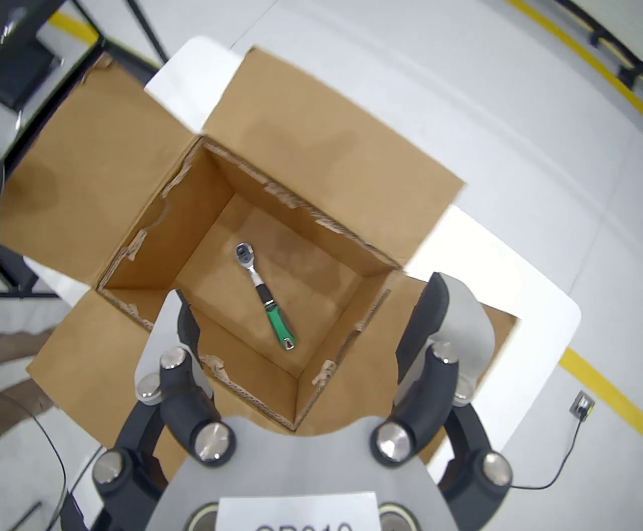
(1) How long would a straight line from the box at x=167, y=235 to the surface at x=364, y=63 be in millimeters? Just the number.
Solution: 1322
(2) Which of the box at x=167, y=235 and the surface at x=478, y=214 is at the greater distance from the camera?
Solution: surface at x=478, y=214
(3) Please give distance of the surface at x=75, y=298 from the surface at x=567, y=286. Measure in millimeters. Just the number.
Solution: 1757
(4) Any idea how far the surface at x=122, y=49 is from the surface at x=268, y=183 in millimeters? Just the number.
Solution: 890
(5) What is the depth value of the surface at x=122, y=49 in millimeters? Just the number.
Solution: 682
